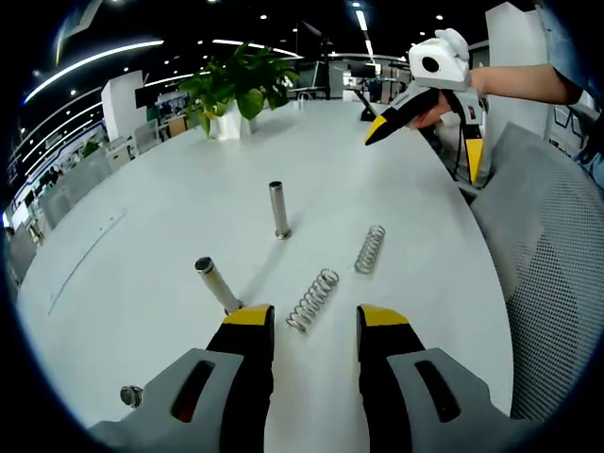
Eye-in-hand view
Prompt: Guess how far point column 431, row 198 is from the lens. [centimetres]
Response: 24.5 cm

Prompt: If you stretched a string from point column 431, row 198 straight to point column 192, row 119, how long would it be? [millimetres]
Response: 689 mm

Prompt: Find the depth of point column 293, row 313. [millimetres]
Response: 132 mm

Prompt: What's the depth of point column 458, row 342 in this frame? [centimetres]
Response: 9.8 cm

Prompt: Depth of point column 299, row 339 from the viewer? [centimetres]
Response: 12.0 cm

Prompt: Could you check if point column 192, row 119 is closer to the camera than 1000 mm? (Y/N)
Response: Y

